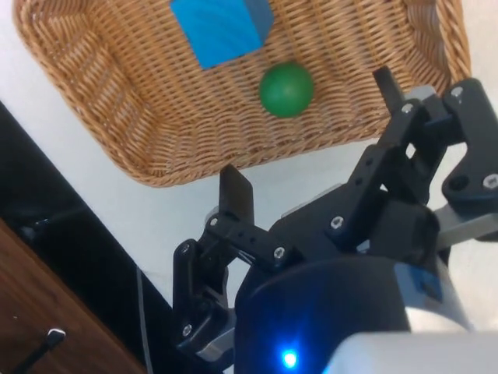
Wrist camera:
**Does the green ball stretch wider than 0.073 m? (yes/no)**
No.

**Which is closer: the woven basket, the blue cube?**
blue cube

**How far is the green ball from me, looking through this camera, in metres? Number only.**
0.366

